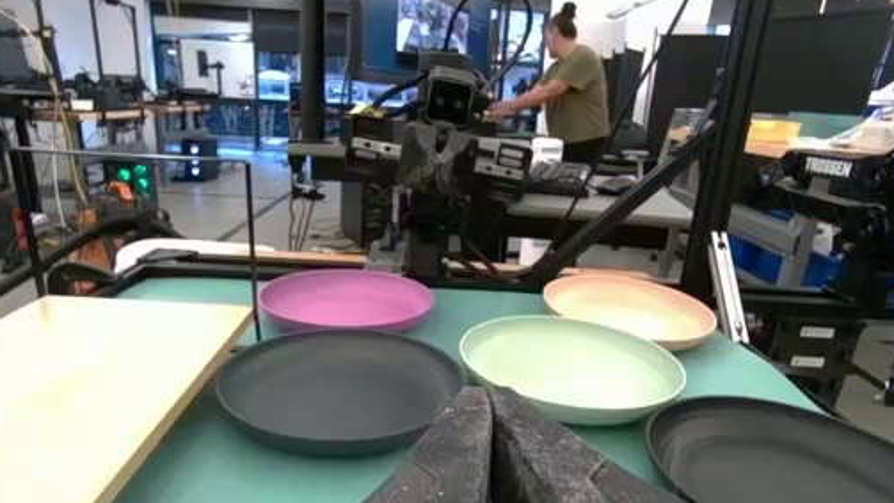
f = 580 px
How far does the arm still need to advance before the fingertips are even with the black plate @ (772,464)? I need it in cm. Approx. 25.5 centimeters
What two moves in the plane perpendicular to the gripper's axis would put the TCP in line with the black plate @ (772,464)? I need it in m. 0.232 meters right and 0.183 meters down
